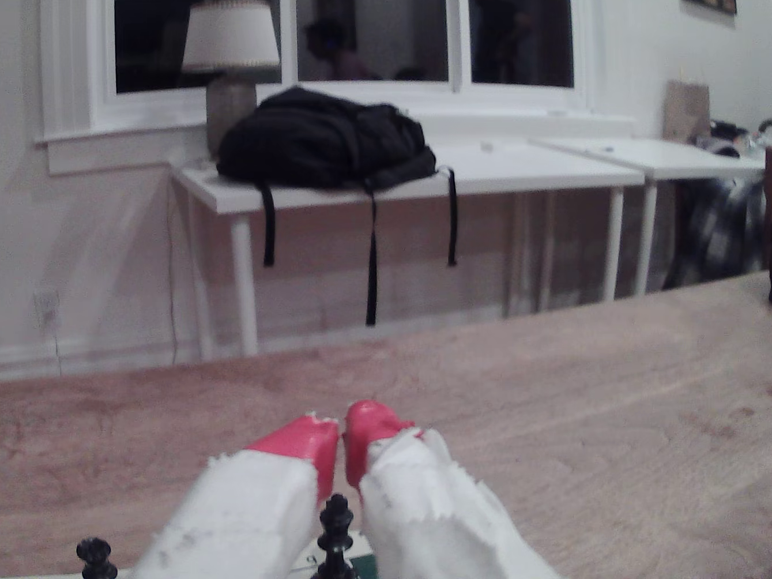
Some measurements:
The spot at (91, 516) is 0.0 cm above the work surface.
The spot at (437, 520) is 20.0 cm above the work surface.
